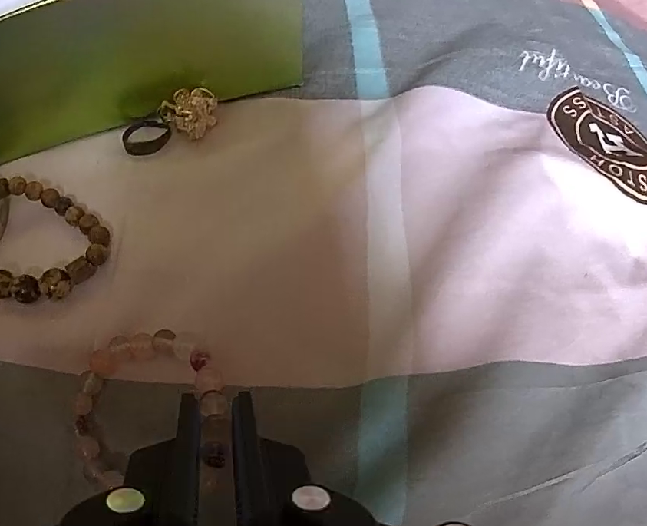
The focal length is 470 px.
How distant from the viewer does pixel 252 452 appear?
9.1 cm

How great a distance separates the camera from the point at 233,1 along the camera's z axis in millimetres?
162

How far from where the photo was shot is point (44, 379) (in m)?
0.133

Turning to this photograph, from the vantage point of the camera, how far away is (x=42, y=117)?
17.0cm

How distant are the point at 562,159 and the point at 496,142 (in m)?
0.032

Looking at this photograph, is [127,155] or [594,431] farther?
[127,155]

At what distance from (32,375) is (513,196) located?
191 mm

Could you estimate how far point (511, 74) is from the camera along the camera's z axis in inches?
8.80

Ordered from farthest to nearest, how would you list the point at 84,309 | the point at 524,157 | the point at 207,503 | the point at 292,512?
the point at 524,157, the point at 84,309, the point at 207,503, the point at 292,512

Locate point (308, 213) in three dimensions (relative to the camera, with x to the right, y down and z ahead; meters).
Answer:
(-0.005, -0.018, 0.174)

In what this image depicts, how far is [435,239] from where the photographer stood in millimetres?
170

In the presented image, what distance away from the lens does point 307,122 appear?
199 mm

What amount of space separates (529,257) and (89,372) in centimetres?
16.2

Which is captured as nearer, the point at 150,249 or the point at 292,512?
the point at 292,512

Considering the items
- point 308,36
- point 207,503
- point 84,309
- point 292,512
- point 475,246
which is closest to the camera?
point 292,512

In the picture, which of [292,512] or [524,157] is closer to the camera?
[292,512]

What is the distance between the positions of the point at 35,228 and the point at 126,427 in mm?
92

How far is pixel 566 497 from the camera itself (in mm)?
126

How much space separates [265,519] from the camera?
0.239 feet

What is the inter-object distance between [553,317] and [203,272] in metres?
0.128

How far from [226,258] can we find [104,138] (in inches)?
3.43

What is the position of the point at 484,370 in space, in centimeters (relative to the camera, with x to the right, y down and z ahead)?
(5.4, 3.4, 14.6)

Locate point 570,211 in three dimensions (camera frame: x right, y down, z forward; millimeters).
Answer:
(106, -22, 180)
